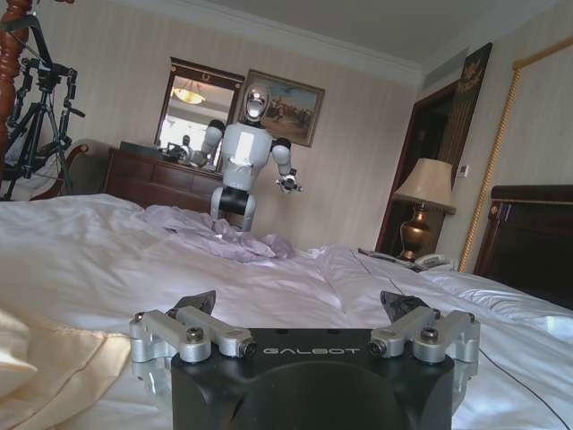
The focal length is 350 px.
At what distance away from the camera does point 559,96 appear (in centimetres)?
177.3

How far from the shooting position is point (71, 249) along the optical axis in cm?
74.9

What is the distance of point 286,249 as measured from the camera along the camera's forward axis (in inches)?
57.86

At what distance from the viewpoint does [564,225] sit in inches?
59.62

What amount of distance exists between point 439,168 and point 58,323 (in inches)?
93.74

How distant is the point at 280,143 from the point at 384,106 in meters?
2.041

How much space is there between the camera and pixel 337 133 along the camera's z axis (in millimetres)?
3658

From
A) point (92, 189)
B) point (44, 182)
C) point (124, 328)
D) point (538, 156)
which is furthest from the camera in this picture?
point (92, 189)

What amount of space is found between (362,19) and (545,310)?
2785mm

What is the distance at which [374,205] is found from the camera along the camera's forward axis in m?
3.736

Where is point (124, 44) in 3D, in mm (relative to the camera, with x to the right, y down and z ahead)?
(-1556, -1714, 3439)

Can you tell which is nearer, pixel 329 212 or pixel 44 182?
pixel 44 182

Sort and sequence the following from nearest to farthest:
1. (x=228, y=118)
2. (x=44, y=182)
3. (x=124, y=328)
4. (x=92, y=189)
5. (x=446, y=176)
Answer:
1. (x=124, y=328)
2. (x=446, y=176)
3. (x=44, y=182)
4. (x=92, y=189)
5. (x=228, y=118)

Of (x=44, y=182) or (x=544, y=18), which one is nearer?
(x=544, y=18)

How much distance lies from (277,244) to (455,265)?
134.6cm

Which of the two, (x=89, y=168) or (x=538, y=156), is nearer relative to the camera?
(x=538, y=156)

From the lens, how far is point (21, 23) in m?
1.187

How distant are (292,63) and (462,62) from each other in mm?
1578

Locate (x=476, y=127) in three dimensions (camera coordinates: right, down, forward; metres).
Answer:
(1.366, -0.631, 2.443)

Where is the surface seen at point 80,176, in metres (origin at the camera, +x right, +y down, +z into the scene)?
(-1.689, -0.347, 2.912)

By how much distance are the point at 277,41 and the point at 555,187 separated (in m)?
2.870

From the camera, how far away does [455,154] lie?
2607 mm

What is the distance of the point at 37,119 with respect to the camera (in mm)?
1919
